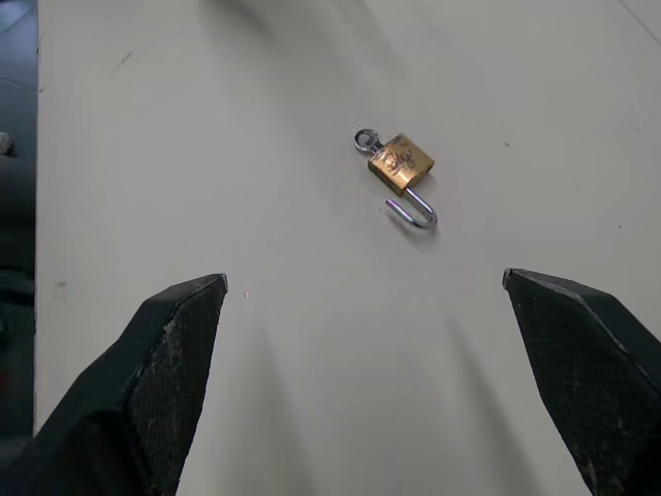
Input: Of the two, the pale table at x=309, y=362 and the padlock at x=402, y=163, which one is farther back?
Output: Farther: the padlock
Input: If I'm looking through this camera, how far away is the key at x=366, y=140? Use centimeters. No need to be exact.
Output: About 21 centimeters.
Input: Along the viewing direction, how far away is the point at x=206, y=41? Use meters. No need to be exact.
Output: About 0.23 meters from the camera.
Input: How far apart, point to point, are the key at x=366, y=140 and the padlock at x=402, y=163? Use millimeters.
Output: I'd say 25 millimeters.
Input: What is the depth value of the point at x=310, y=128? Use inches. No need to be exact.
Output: The depth is 8 inches.
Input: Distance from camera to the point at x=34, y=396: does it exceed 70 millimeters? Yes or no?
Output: Yes.
